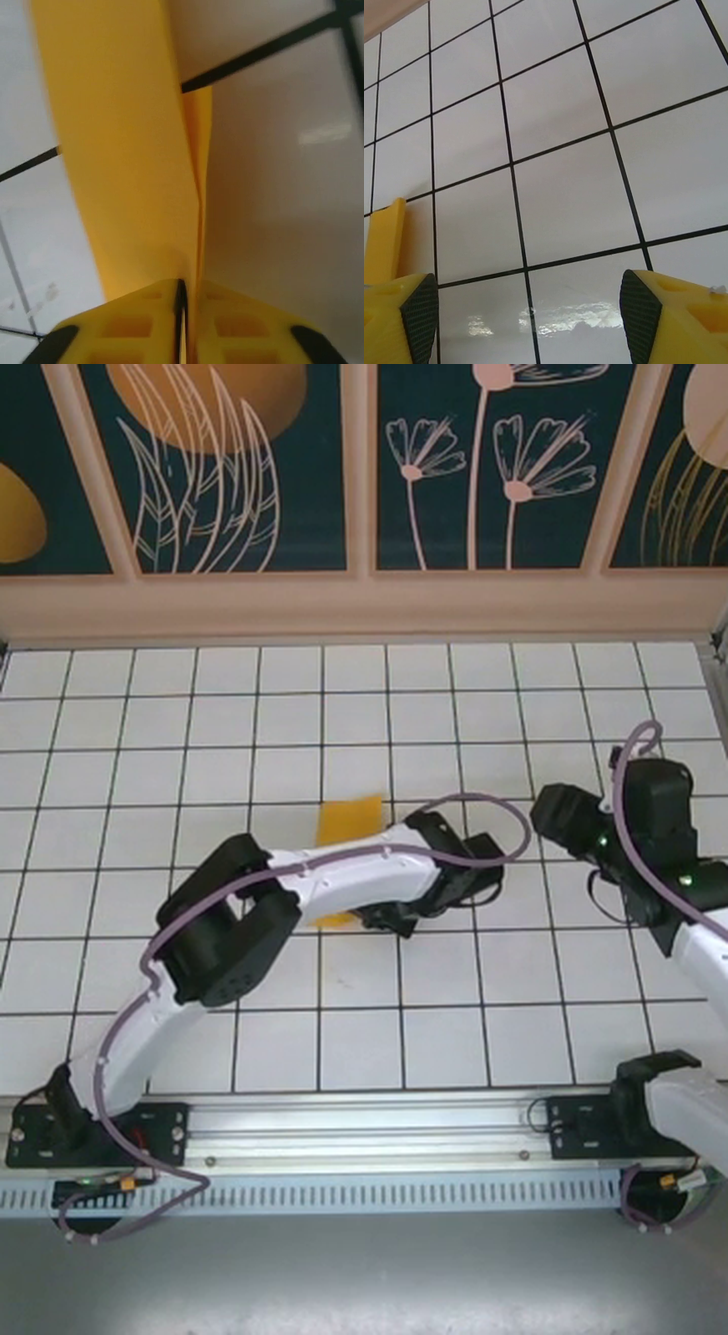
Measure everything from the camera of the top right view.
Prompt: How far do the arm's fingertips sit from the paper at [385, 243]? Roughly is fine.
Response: 31 cm.

